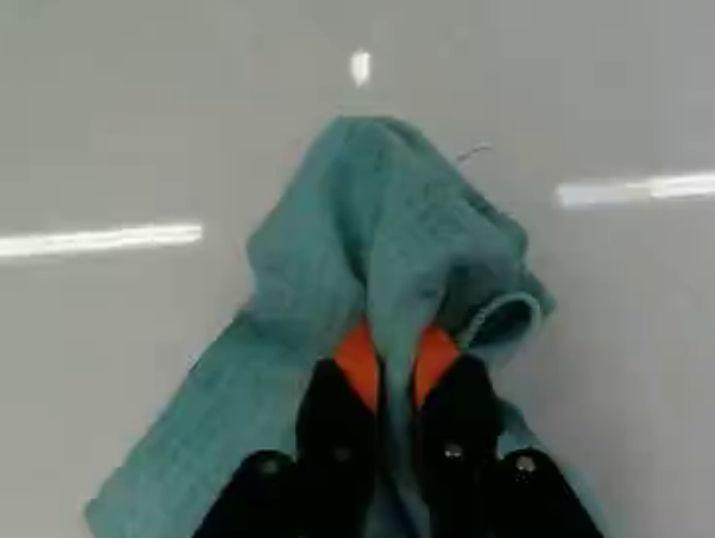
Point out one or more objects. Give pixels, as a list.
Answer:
- green towel [247,383]

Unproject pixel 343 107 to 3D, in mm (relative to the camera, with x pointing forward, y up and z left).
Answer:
(256, 88, 7)

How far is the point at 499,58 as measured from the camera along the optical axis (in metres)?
0.251

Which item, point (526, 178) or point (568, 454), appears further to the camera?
point (526, 178)

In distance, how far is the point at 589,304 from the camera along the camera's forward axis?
204mm

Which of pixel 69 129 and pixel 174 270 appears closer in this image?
pixel 174 270

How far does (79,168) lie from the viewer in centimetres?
26.8

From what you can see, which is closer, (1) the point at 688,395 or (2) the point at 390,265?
(2) the point at 390,265

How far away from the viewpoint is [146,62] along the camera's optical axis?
28.5cm

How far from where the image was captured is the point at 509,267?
0.486 ft

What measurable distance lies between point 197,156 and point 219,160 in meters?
0.013

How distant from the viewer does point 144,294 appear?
23.9 centimetres

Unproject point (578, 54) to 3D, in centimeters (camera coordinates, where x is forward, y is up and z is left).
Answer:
(24.5, 11.7, -12.0)

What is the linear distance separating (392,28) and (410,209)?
16.8 cm

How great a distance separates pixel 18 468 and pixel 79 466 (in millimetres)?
30

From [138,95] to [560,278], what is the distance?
252mm

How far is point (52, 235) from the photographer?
25.7 cm

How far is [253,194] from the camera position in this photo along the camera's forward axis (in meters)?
0.247
